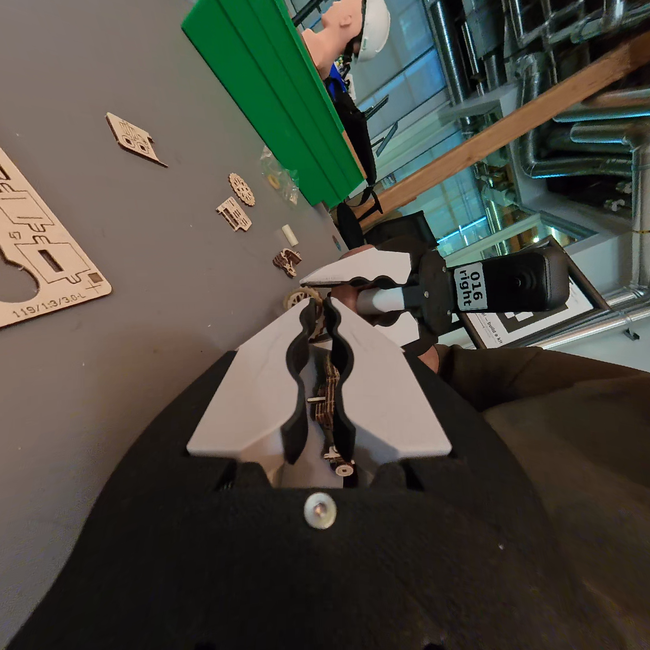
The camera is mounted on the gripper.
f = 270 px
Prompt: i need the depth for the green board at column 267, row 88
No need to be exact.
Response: 35 cm

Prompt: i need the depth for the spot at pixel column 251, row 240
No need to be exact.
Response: 25 cm

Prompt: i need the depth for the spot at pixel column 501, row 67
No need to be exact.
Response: 382 cm

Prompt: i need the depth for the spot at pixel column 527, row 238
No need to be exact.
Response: 380 cm

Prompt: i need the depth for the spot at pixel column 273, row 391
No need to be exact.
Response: 8 cm

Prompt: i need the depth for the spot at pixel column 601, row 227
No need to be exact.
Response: 259 cm

